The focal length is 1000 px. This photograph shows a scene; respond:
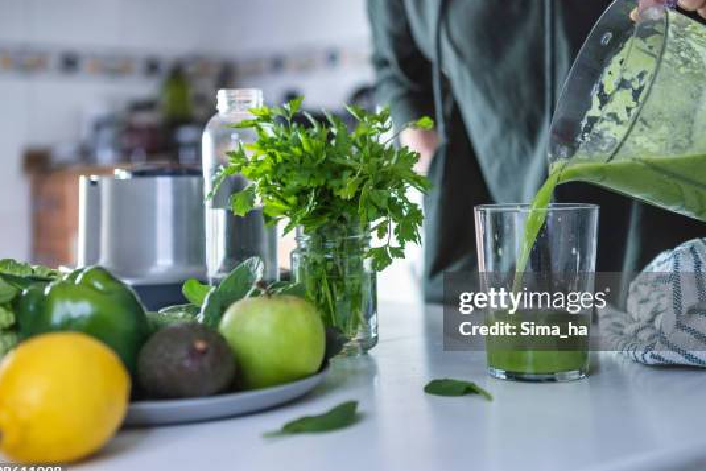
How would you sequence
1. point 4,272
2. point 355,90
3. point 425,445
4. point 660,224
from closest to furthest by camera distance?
1. point 425,445
2. point 4,272
3. point 660,224
4. point 355,90

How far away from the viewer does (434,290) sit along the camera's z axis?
1.69m

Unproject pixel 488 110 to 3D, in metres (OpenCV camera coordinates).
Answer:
(0.23, -0.21, 1.70)

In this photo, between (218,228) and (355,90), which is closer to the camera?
(218,228)

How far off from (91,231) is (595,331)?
0.67 metres

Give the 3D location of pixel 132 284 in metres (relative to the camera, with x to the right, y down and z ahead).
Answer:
(-0.27, 0.06, 1.26)

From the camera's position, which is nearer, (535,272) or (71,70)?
(535,272)

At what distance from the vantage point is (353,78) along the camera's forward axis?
3988mm

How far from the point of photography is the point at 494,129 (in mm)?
1702

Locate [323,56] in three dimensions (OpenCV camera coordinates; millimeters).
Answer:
(-120, -742, 4145)

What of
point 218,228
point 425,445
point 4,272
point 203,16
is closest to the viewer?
point 425,445

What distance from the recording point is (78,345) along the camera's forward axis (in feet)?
2.23

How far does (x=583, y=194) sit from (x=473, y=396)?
790 mm

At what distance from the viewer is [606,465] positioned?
2.15ft

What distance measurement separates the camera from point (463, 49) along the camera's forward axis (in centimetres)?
169

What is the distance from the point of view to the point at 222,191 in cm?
125

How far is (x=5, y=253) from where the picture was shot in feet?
14.0

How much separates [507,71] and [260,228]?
622 mm

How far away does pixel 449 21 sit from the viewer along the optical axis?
66.9 inches

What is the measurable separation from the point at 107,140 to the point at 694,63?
3576 mm

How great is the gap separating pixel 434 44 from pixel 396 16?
0.20 m

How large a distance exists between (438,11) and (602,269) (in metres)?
0.51

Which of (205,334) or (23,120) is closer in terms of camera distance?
(205,334)
